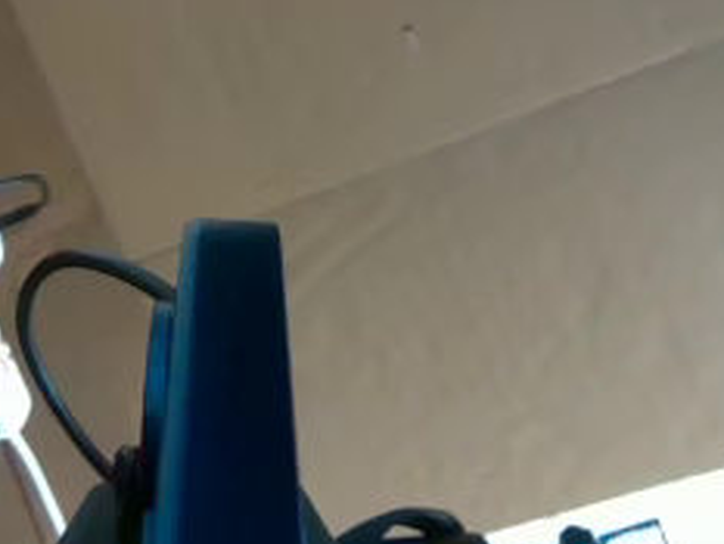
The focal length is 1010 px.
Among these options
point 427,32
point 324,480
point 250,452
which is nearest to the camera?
point 250,452

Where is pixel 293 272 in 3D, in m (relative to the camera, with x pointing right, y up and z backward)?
(-0.072, 0.001, -1.031)

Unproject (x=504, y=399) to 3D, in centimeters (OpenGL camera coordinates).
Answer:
(13.7, -12.5, -105.8)

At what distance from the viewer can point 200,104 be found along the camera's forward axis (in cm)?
98.4

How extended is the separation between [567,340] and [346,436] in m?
0.242

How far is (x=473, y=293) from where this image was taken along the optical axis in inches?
40.44

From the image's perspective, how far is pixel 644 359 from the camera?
1.037m

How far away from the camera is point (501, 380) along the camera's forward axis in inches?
41.43

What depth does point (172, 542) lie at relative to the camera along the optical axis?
0.222 ft

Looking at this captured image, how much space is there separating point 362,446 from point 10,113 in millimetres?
492

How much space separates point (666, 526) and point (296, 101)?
8.760 feet

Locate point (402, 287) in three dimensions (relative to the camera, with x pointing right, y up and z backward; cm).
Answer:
(3.6, -1.4, -102.9)

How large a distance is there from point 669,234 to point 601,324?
0.353 ft

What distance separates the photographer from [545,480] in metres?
1.079

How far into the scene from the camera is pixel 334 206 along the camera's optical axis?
3.307ft

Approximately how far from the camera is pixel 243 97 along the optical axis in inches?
38.58

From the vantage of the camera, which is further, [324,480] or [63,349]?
[324,480]

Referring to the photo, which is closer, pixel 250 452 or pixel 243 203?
pixel 250 452

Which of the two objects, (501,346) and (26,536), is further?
(501,346)

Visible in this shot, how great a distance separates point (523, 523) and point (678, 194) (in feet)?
1.209

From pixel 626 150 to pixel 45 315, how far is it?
1.802 ft

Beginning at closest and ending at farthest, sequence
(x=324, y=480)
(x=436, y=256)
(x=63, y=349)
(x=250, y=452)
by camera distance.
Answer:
1. (x=250, y=452)
2. (x=63, y=349)
3. (x=436, y=256)
4. (x=324, y=480)

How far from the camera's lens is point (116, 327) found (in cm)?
96.2
